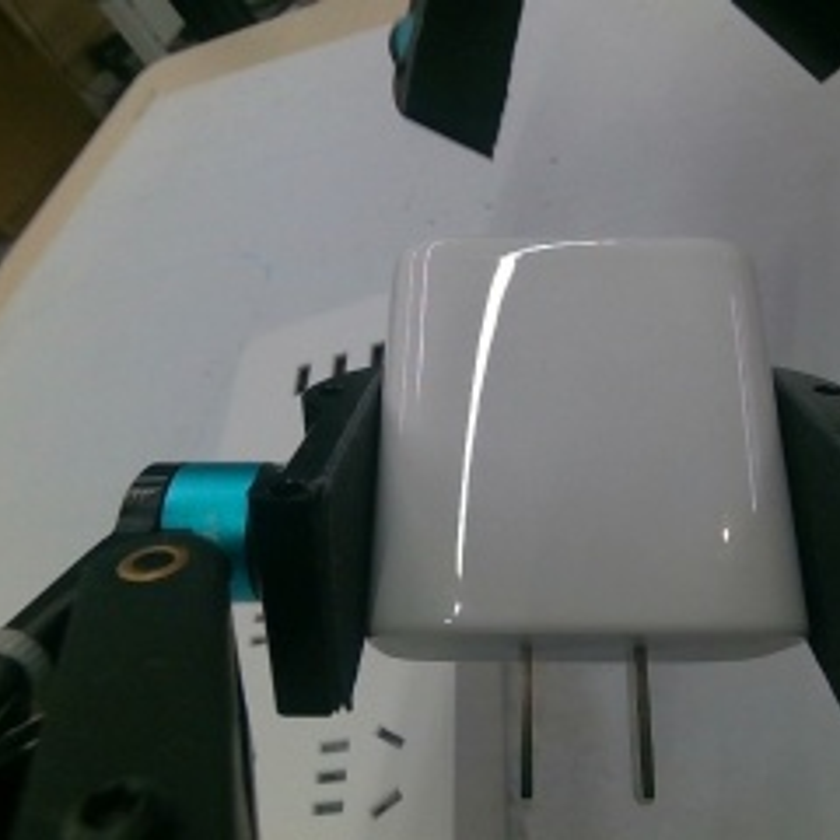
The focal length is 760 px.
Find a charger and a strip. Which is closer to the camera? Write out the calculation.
Charger: at (575, 435), depth: about 9.2 cm
Strip: at (365, 778), depth: about 16.7 cm
Compare the depths: 9.2 < 16.7
Closer: charger
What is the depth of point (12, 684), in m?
0.066
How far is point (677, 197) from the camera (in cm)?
28.2
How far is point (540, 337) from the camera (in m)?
0.096
